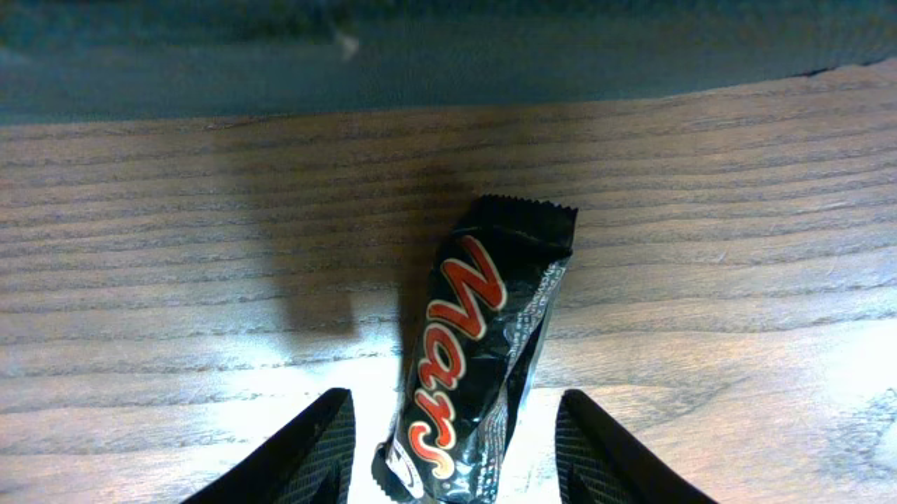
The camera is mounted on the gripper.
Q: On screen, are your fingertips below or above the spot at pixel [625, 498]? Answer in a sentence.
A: In the shot, the fingertips are above the spot at pixel [625, 498].
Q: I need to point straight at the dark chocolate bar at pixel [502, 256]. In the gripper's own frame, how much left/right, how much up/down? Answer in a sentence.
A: The alignment correction needed for the dark chocolate bar at pixel [502, 256] in the gripper's frame is 0.4 inches to the right and 1.3 inches up.
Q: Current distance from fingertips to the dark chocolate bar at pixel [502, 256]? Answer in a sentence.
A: The separation between the fingertips and the dark chocolate bar at pixel [502, 256] measures 1.4 inches.
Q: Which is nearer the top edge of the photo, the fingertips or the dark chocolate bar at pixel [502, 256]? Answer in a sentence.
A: The dark chocolate bar at pixel [502, 256] is closer to the top edge than the fingertips.
